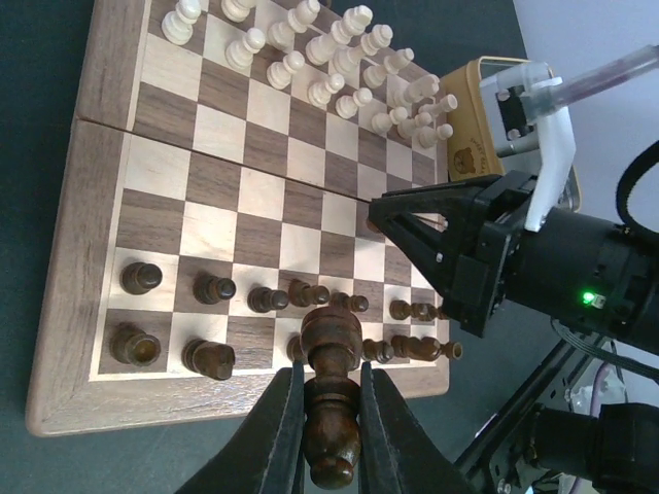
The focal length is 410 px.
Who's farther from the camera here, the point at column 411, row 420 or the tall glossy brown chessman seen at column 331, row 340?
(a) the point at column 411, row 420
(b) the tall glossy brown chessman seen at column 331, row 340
b

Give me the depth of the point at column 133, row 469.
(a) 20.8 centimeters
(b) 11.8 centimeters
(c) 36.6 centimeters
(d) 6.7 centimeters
a

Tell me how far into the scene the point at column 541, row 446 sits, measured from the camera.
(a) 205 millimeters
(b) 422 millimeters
b

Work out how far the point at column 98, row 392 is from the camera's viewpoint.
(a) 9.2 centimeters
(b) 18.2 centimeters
b

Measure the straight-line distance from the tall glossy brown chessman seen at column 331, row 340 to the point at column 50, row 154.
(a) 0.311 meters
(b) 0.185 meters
b

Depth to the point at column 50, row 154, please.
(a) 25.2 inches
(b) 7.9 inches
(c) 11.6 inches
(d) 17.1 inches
b

